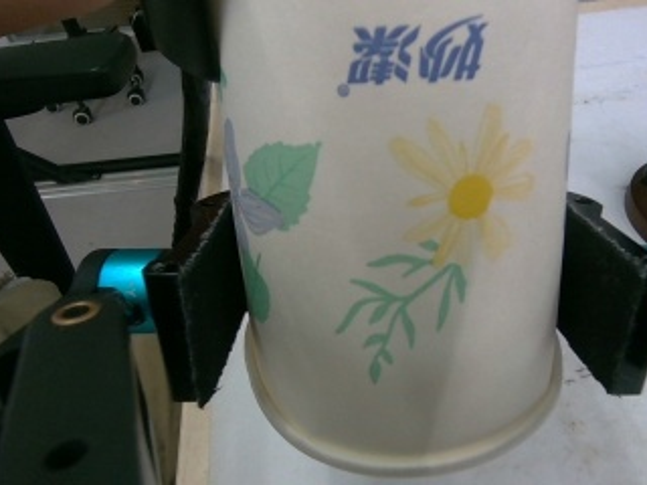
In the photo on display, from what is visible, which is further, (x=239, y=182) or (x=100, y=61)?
(x=100, y=61)

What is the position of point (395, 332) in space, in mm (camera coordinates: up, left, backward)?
(-15, -12, -75)

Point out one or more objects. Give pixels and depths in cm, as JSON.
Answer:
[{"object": "cup", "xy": [403, 203], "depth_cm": 6.7}]

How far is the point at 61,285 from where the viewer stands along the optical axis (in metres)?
0.48

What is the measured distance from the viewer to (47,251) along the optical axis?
462mm

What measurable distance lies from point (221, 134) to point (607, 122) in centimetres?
30.1

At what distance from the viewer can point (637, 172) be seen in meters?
0.26

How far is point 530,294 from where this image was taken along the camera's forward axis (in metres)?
0.08

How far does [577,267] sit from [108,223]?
5.089ft

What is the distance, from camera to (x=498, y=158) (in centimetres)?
6.6

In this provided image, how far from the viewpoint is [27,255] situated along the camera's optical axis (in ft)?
1.50

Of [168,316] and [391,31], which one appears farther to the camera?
[168,316]

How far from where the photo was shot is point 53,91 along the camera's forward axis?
0.36 metres

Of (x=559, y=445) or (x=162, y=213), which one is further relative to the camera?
(x=162, y=213)

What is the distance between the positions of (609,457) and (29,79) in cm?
44.1

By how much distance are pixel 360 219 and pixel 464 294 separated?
22mm

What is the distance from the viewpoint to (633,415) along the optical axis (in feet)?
0.55

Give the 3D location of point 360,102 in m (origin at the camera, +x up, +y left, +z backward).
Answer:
(0.020, -0.005, -0.062)
